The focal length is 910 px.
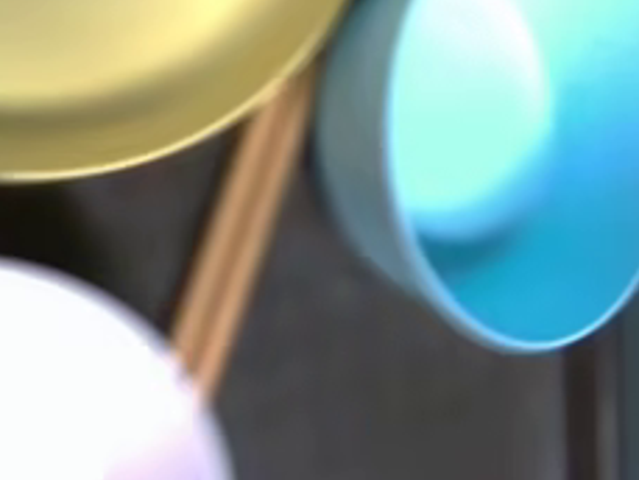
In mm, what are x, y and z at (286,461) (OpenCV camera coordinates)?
(-9, 62, 254)

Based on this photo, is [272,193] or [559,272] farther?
[559,272]

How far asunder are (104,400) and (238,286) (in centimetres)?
5.1

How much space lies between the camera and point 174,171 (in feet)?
0.75

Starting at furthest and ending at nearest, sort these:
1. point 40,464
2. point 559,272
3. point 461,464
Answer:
1. point 461,464
2. point 559,272
3. point 40,464

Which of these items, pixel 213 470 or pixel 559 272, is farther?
pixel 559 272

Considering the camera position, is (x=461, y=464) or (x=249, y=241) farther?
(x=461, y=464)

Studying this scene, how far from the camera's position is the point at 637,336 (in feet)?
1.09

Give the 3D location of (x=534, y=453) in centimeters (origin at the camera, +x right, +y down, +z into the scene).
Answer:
(7.6, 7.5, 31.6)

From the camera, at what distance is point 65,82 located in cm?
20.7

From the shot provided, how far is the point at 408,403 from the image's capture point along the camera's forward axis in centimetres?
28.0

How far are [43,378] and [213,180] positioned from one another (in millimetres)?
64

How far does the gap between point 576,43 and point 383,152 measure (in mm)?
99

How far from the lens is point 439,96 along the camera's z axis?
273mm

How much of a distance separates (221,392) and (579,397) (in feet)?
0.48

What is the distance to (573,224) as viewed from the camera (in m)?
0.28

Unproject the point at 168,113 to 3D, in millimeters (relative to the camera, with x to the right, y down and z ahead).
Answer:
(-34, -29, 211)

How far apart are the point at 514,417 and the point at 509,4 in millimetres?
138

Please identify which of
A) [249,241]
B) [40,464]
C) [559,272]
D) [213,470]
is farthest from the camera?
[559,272]

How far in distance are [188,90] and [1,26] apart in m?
0.04

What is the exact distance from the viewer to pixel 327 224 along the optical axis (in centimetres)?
25.6

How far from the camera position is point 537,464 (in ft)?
1.04

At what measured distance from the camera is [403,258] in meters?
0.22
